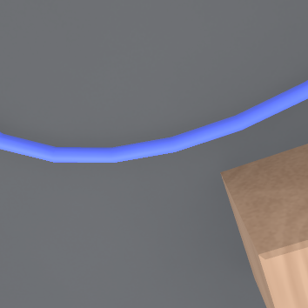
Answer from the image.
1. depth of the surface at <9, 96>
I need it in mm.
115 mm
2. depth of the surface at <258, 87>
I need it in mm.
119 mm
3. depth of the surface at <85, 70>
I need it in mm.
114 mm
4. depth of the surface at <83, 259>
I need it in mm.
138 mm
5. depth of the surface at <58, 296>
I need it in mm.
143 mm
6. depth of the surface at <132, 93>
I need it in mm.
117 mm
